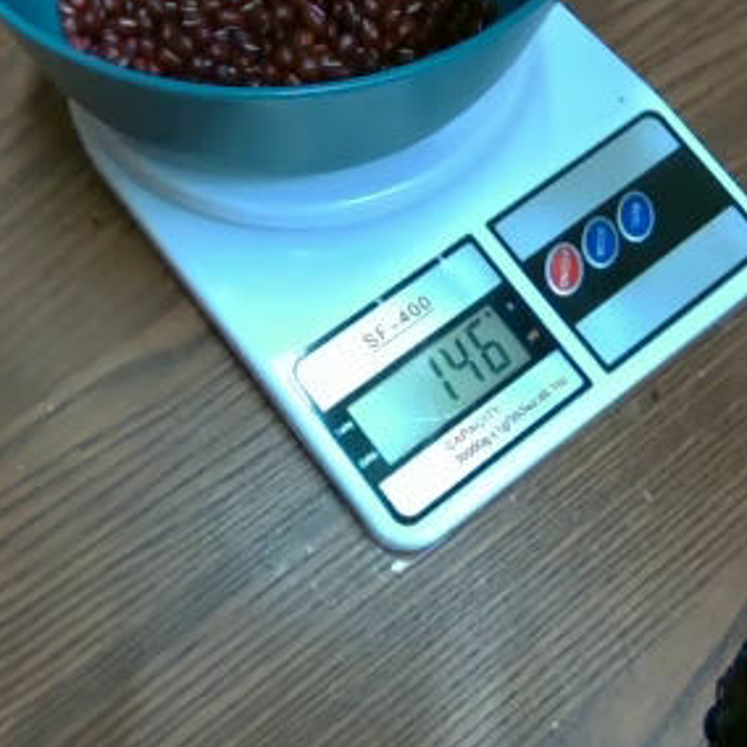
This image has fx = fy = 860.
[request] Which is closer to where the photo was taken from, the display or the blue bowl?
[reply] The blue bowl is closer to the camera.
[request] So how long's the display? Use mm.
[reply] Maybe 51 millimeters.
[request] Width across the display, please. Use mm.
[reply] 21 millimeters wide.
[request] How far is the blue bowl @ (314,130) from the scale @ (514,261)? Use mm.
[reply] It comes to 85 millimeters.
